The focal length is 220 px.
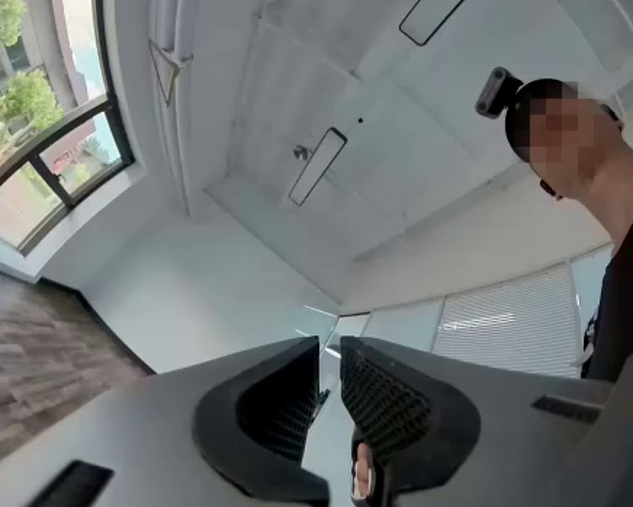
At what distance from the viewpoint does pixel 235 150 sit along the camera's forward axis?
117.24 inches

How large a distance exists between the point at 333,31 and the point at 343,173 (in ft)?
4.966

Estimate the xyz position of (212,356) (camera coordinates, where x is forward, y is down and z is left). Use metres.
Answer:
(2.559, 1.311, 1.305)

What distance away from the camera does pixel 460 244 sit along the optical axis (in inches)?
76.83

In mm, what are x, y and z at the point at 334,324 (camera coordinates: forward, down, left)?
(3299, 1090, -269)

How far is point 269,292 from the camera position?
3.068 m

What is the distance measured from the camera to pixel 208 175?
2931mm

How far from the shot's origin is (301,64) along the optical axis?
1.661m

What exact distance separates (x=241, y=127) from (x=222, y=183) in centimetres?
102.6

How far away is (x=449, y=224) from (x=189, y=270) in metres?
3.311

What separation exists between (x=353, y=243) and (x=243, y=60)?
2.815 m

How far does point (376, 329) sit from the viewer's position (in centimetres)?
230.2

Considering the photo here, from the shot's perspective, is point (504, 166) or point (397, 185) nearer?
point (504, 166)

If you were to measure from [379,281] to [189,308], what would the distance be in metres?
2.523

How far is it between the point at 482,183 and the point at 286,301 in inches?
110.19

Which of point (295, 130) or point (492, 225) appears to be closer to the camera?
point (492, 225)

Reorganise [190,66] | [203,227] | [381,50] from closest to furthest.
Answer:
[190,66]
[381,50]
[203,227]

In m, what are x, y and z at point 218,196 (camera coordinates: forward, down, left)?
(3.211, -0.858, 1.530)

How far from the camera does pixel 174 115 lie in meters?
1.380

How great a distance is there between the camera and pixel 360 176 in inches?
95.59

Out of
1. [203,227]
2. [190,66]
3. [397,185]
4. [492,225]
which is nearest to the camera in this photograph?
[190,66]

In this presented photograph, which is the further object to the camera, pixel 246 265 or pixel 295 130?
pixel 246 265

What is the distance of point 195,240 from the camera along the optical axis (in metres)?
2.866
